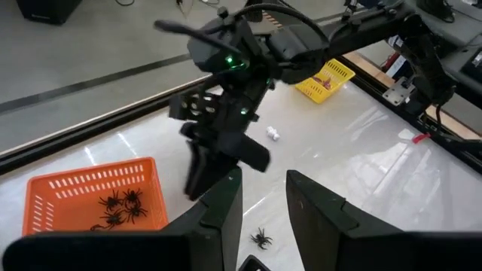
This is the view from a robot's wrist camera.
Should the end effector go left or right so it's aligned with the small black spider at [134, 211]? Left
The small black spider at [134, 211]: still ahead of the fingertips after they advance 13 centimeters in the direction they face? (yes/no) Yes
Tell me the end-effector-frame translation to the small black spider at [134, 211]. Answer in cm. 17.2 centimeters to the left, then 17.0 centimeters down, then 20.5 centimeters forward
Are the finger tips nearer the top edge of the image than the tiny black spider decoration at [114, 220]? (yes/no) Yes
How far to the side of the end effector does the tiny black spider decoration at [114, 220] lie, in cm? 19.4 centimeters to the left
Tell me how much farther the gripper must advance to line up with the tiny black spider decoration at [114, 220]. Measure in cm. 18.8 centimeters
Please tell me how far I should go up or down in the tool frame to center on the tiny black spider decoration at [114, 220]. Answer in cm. 17.5 centimeters down
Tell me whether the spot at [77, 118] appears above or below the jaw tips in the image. Above
